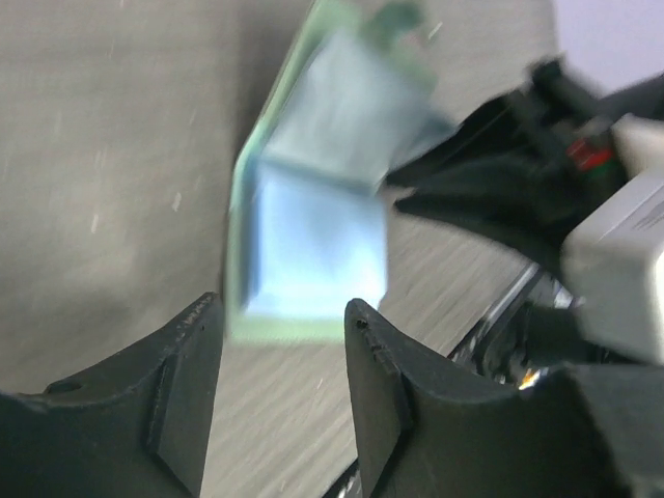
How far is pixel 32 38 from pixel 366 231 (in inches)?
6.73

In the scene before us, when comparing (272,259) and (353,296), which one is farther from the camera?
(353,296)

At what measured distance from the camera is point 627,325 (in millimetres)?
133

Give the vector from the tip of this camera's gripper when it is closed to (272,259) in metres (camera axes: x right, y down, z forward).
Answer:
(-0.010, -0.014, 0.048)

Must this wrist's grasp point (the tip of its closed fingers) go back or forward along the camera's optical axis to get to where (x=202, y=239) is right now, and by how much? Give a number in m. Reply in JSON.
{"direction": "forward", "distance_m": 0.038}

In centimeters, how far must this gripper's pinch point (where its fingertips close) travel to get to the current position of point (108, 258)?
6.6

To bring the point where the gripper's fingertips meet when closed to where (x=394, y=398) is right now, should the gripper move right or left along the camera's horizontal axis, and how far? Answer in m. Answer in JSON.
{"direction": "right", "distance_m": 0.028}

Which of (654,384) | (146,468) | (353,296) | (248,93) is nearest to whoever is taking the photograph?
(654,384)

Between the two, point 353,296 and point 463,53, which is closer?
point 353,296

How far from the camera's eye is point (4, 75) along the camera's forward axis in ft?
0.428

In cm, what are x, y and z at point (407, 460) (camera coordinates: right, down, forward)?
(1.2, 3.3, 7.1)

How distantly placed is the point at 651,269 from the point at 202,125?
6.36 inches

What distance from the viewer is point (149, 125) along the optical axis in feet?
0.552

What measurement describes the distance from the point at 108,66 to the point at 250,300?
106 mm

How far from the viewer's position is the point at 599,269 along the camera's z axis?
0.418ft

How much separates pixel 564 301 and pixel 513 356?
14.3 cm

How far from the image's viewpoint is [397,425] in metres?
0.076

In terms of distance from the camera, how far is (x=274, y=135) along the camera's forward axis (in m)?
0.210

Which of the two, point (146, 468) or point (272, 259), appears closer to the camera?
point (146, 468)

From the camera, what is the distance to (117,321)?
0.157m

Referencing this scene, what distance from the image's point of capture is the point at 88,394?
6.4 centimetres

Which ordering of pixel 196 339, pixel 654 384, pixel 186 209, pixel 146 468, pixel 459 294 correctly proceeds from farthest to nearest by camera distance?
pixel 459 294 → pixel 186 209 → pixel 196 339 → pixel 146 468 → pixel 654 384

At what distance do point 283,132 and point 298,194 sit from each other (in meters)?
0.030

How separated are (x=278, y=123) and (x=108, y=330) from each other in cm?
11.8

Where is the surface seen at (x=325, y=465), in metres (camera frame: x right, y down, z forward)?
(-0.004, 0.118, 0.244)

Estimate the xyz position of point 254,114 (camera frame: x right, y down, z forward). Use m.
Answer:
(-0.037, -0.063, 0.209)

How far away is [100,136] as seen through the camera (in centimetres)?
15.3
